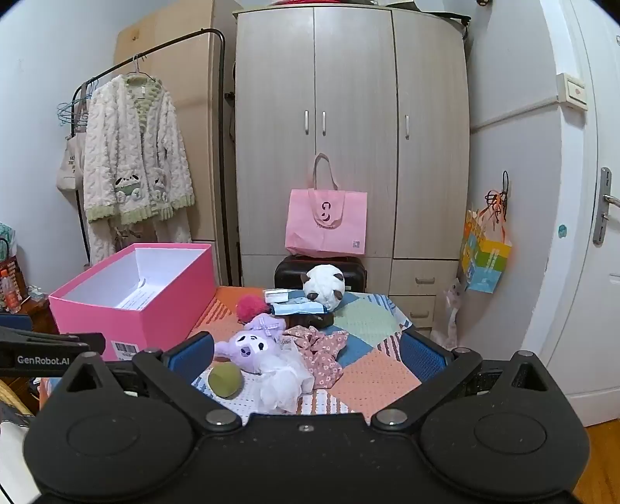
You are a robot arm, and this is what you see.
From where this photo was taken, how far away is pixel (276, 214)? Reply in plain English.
From where the picture was taken, pixel (276, 214) is about 124 centimetres away.
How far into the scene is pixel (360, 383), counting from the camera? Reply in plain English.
The camera is separated from pixel (360, 383) by 35 centimetres.
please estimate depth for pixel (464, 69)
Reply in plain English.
The image puts pixel (464, 69) at a depth of 93 centimetres.
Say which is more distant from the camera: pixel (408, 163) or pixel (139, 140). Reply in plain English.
Measured from the camera, the farther of pixel (408, 163) and pixel (139, 140) is pixel (408, 163).
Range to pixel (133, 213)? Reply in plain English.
Pixel (133, 213) has a depth from the camera of 98 centimetres.
